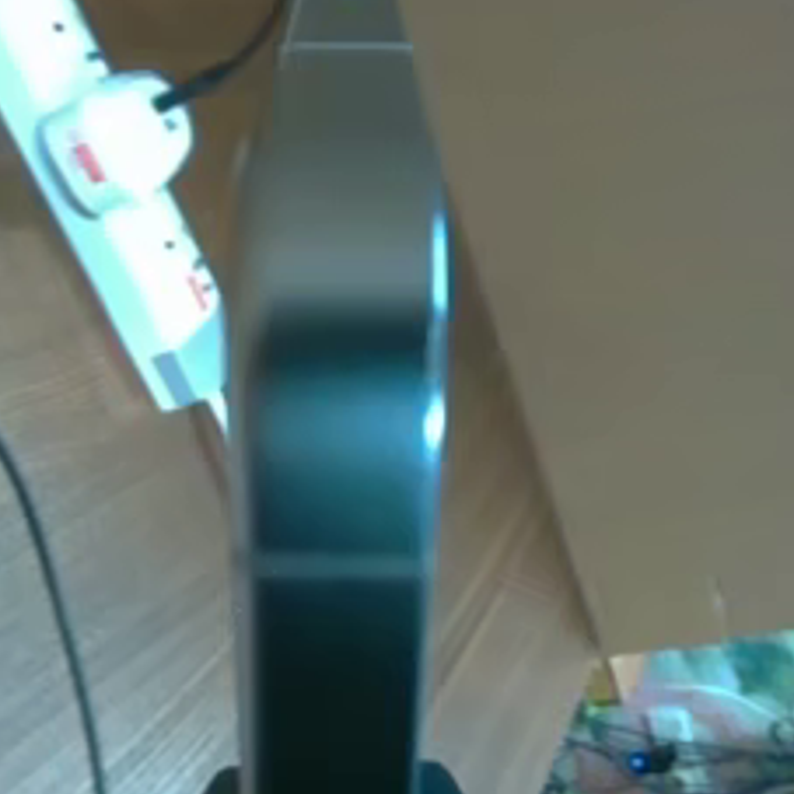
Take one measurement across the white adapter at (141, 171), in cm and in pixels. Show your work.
Actual size ≈ 6.7 cm
Edge pixels: (58, 217), (190, 146)
Size in pixels = sqrt((190 - 58)^2 + (217 - 146)^2) = 150 px
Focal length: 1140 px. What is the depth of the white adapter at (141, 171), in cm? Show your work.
Depth = focal length * actual size / size in pixels = 1140 * 6.7 / 150 = 50.9 cm
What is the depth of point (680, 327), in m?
0.847
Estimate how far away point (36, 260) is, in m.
0.498
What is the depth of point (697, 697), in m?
2.357
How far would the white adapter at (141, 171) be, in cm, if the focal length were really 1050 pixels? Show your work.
Depth = focal length * actual size / size in pixels = 1050 * 6.7 / 150 = 46.9 cm
